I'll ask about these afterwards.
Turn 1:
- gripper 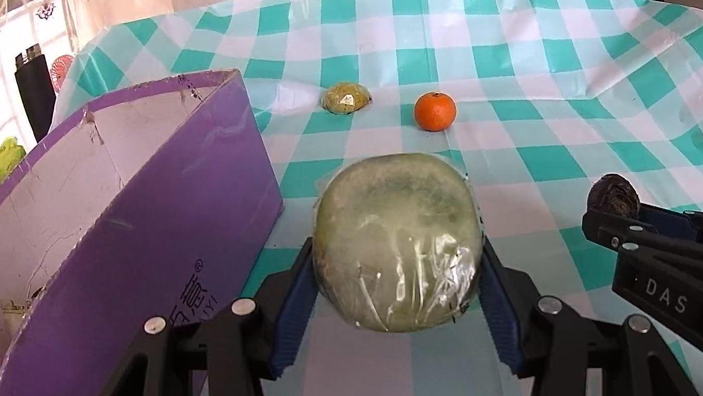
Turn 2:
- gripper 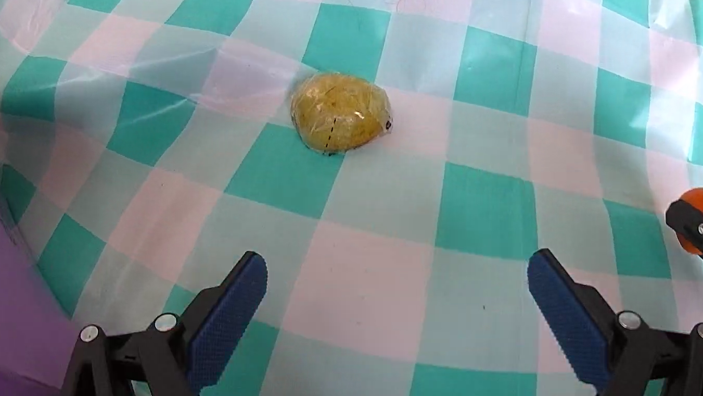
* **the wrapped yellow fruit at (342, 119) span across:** 6.0 cm.
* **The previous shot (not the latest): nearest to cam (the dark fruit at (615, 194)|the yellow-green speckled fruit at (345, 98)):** The dark fruit.
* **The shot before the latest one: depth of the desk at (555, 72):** 42.5 cm.
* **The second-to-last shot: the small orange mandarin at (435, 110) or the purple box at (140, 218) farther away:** The small orange mandarin.
